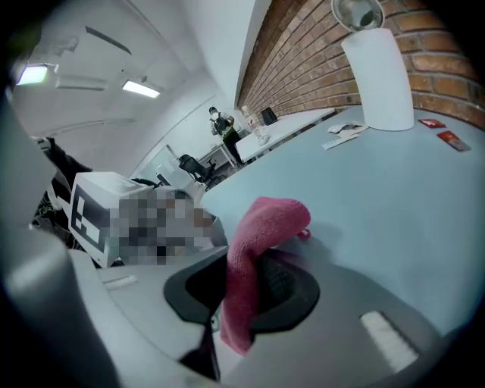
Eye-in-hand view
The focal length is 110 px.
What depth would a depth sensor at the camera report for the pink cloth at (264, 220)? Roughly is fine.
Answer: Roughly 9cm
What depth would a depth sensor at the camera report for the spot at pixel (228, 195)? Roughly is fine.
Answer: Roughly 32cm
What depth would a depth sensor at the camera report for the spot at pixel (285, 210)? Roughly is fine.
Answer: Roughly 9cm
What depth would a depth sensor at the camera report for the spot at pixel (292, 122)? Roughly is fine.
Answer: Roughly 62cm
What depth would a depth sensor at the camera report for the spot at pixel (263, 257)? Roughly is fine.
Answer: Roughly 8cm
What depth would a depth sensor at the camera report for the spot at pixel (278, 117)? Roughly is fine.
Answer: Roughly 106cm
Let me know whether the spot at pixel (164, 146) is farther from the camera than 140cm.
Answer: Yes
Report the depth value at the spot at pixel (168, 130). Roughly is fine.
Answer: Roughly 305cm
